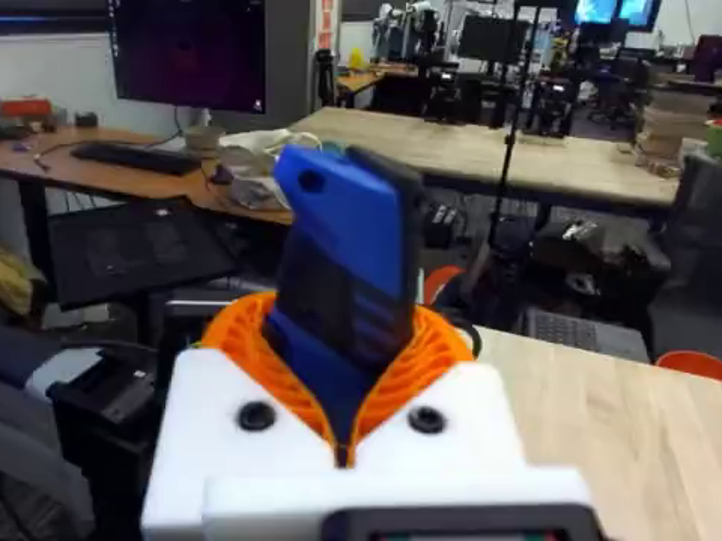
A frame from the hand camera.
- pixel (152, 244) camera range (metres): 0.935
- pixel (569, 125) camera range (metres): 2.617
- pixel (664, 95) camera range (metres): 2.097
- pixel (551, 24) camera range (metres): 4.578
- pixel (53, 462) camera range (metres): 0.395
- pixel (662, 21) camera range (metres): 5.413
